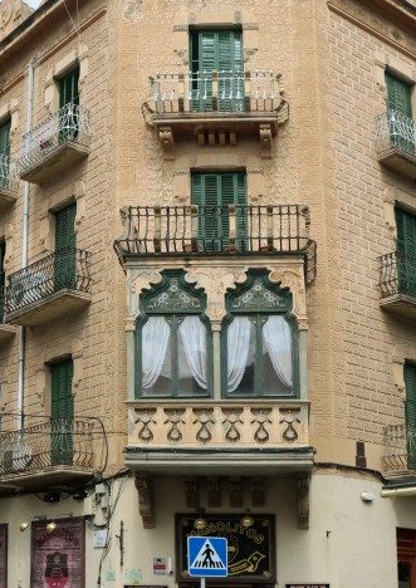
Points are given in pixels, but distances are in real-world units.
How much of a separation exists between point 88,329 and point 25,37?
862 cm

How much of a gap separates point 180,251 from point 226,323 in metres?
1.79

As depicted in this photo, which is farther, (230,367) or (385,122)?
(385,122)

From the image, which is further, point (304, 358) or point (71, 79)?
point (71, 79)

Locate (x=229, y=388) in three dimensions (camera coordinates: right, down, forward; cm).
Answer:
(41, 183, 2251)

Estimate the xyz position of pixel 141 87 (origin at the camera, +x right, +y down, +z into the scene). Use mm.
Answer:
(-1468, -4556, 25558)

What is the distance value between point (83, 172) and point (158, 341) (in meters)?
5.39

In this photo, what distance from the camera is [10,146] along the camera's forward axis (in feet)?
97.0

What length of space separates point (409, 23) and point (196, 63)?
597 cm

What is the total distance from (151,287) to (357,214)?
5.34 metres

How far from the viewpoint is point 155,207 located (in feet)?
78.8

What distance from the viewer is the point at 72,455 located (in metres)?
24.0

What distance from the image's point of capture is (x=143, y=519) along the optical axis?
905 inches

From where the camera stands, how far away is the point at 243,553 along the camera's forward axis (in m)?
23.1

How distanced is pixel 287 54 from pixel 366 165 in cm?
307

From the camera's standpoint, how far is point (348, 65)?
87.1 ft

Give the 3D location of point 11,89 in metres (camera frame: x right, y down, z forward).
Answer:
(-5.11, -5.32, 30.23)

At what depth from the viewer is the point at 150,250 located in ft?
78.5

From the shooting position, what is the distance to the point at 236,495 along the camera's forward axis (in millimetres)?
23092

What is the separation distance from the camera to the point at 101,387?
79.7 feet
